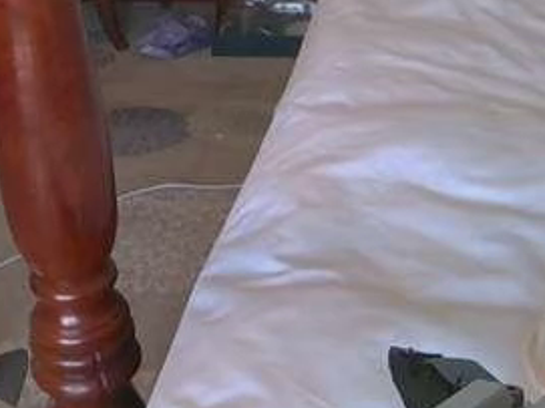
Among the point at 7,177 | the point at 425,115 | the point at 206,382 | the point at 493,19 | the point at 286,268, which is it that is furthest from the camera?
the point at 493,19

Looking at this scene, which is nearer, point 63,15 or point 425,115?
point 63,15

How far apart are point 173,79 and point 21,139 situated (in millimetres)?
2126

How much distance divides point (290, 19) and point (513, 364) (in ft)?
8.639

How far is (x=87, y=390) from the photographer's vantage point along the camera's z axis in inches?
27.53

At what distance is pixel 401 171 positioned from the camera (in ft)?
2.138

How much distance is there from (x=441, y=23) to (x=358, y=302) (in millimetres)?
624

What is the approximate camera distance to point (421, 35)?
3.209ft

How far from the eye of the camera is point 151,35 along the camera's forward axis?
2.953 meters

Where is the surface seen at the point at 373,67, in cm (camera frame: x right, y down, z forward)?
(10.6, -14.8, 87.0)

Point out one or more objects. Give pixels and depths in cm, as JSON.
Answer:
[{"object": "turned red-brown wooden post", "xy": [27, 53], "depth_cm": 56.5}]

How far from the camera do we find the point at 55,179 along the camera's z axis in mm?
613

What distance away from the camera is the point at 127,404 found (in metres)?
0.728

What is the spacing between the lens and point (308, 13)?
9.712ft

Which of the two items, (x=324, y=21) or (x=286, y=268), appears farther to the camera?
(x=324, y=21)

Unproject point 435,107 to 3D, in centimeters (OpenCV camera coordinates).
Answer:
(15.0, -9.1, 76.4)

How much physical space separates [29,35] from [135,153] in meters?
1.613

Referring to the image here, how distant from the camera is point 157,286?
1605mm
